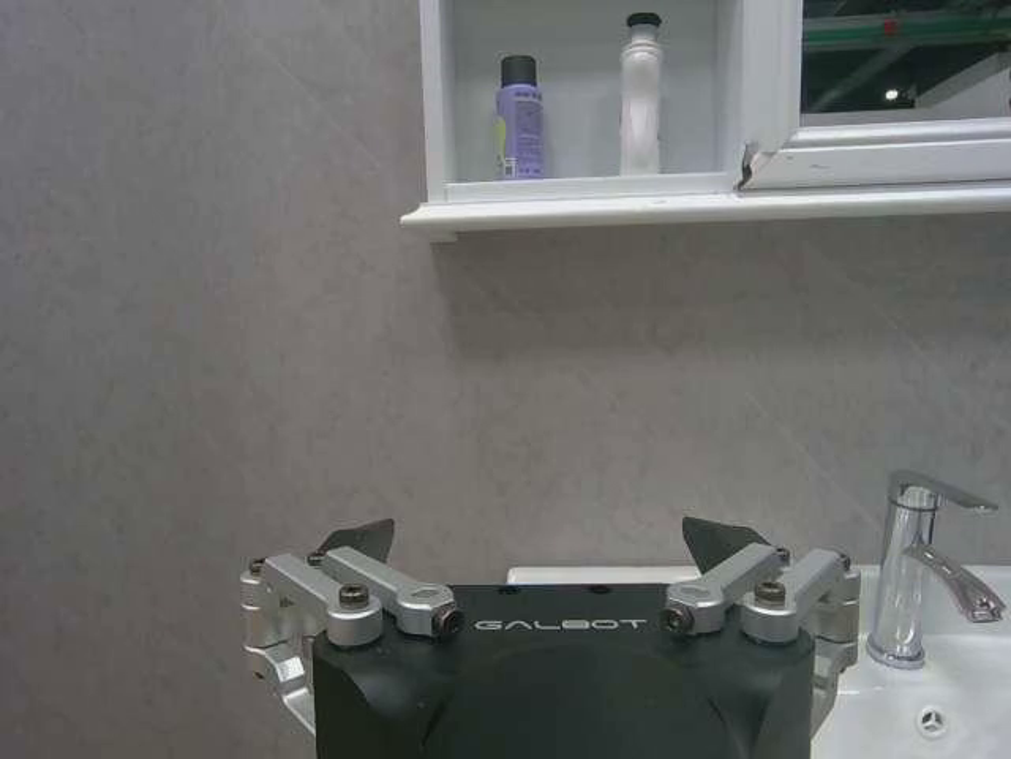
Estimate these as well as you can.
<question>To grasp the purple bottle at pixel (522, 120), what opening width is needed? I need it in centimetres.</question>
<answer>Just about 4.1 centimetres.</answer>
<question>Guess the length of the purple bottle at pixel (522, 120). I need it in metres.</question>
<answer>I'd put the purple bottle at pixel (522, 120) at 0.112 metres.</answer>
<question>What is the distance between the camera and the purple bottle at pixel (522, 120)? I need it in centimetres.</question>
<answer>56.5 centimetres, roughly.</answer>
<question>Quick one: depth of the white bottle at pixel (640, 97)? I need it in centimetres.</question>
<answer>I'd say 54.6 centimetres.</answer>
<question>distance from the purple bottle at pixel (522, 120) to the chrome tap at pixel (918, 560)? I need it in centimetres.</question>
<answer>I get 53.9 centimetres.</answer>
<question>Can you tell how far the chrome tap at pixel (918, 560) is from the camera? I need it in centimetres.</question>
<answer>Around 55.9 centimetres.</answer>
